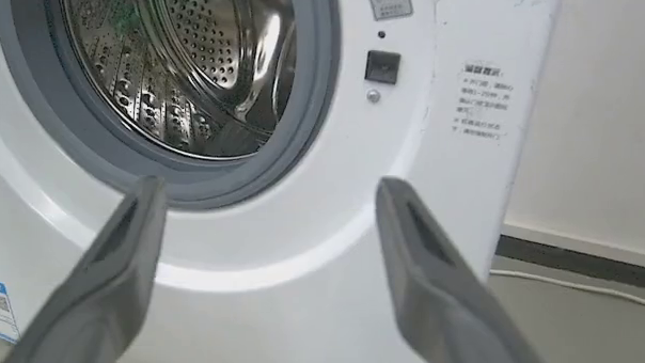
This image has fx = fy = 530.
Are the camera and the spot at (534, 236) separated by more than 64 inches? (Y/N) N
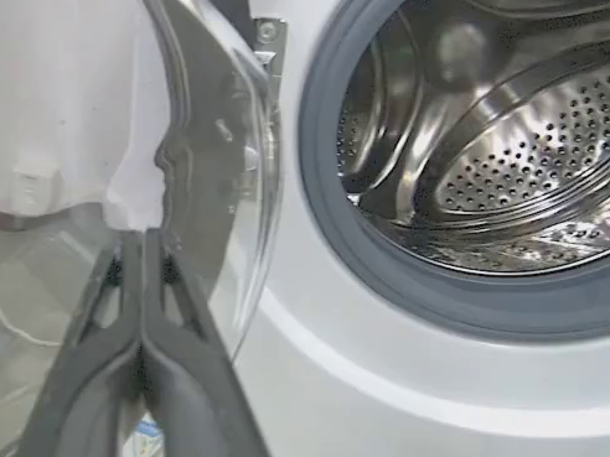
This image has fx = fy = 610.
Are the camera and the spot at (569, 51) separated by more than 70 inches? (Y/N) N
